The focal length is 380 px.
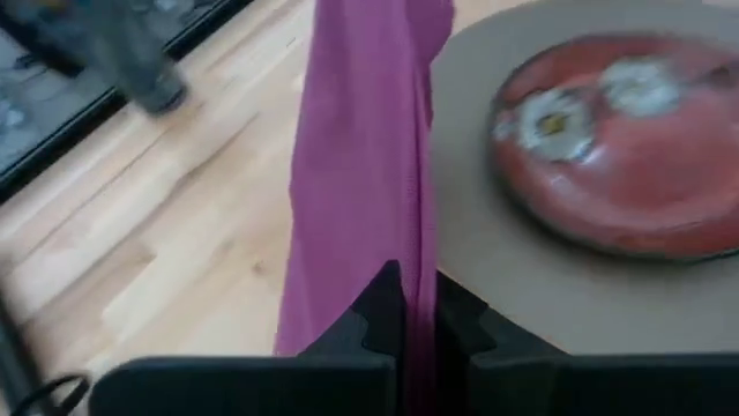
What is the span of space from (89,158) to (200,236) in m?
0.203

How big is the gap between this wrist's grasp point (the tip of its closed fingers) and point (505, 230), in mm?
200

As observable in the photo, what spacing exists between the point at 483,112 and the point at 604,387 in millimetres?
336

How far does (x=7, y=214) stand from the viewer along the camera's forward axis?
1.330ft

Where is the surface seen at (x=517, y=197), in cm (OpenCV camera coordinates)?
(11.2, -1.2, 28.8)

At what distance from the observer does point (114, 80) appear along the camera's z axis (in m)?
0.406

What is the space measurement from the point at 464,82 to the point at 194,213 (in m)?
0.289

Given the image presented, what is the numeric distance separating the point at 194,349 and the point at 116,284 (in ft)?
0.359

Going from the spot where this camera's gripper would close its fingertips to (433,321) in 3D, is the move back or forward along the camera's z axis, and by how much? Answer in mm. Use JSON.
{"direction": "back", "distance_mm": 34}

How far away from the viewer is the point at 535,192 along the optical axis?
0.922 feet

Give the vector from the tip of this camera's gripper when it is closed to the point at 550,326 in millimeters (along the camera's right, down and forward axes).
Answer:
(109, 57, 140)

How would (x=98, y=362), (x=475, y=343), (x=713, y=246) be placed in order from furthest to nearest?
(x=98, y=362) → (x=713, y=246) → (x=475, y=343)

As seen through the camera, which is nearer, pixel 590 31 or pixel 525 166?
pixel 525 166

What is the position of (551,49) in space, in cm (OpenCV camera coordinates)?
(16.4, -15.0, 34.1)

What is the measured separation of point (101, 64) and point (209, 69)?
0.362 ft

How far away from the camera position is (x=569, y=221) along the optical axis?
0.268 metres

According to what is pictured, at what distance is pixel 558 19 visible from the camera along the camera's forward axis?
0.382 metres

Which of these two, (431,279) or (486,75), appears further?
(486,75)

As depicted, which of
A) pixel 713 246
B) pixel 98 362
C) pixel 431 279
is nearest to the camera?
pixel 431 279

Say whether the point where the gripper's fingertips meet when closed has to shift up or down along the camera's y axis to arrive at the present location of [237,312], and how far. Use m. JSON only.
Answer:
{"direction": "down", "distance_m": 0.061}

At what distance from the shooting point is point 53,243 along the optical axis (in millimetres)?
372

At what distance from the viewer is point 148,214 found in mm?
365

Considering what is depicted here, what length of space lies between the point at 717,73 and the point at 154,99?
54.4 cm

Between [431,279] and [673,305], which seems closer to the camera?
[431,279]

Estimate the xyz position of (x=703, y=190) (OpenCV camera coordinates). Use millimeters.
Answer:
(227, -15, 253)

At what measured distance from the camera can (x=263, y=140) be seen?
0.381 metres

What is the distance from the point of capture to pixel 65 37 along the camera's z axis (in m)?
0.356
